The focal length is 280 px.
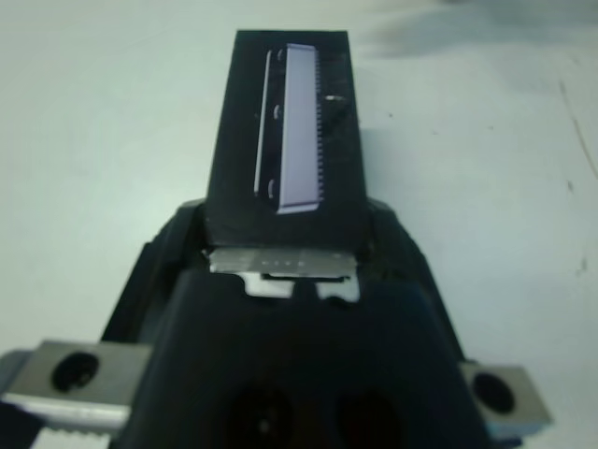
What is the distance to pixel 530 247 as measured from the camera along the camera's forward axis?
0.520ft

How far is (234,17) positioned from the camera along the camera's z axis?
0.226m

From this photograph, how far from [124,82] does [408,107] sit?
218 millimetres

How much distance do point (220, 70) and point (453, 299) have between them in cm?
22.5

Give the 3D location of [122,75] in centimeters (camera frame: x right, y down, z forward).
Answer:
(-13.0, -12.2, 22.3)

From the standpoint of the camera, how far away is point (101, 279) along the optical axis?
0.182m

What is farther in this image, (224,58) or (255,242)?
(224,58)

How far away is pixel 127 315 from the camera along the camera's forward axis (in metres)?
0.064

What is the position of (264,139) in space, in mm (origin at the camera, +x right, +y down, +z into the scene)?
(-7, -32, 104)

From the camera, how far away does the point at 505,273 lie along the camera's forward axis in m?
0.156

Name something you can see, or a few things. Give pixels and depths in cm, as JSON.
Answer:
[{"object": "pale strip", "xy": [301, 127], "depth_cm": 10.6}]

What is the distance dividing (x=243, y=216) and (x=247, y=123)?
0.130 ft

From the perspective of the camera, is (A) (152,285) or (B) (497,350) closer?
(A) (152,285)

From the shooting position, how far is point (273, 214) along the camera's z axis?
9.1 cm

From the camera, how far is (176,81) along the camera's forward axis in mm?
215

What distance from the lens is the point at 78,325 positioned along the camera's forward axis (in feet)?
0.575

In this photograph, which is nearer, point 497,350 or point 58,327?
point 497,350

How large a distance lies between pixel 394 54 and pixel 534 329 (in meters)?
0.196
